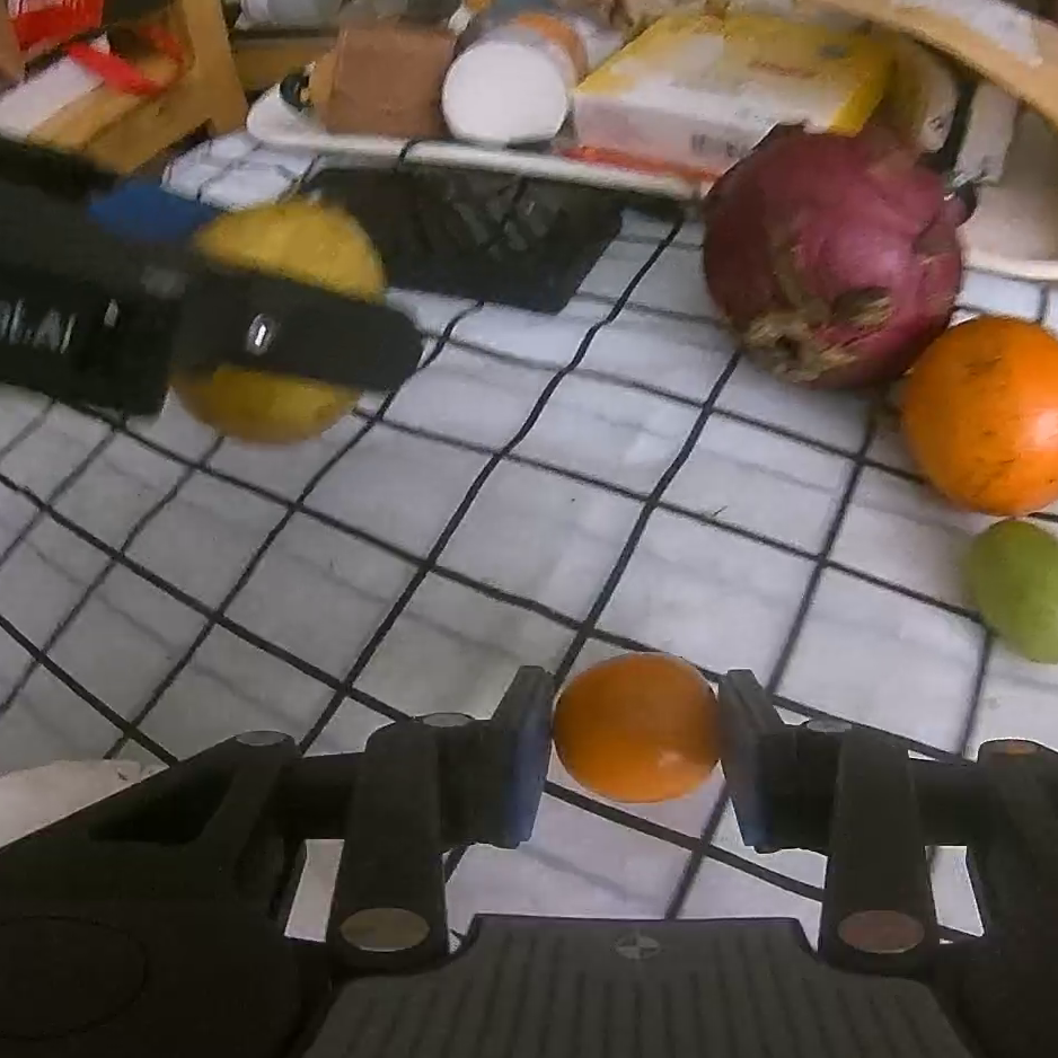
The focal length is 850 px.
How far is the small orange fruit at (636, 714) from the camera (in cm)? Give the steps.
Real span ≈ 2.5 cm
Opposite edges: (636, 653), (636, 803)
Apparent span = 803 - 653 = 150 px
Depth = focal length × real span / apparent span = 850 × 2.5 / 150 = 14.2 cm
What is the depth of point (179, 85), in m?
0.665
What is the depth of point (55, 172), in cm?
15.3
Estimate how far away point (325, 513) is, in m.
0.230
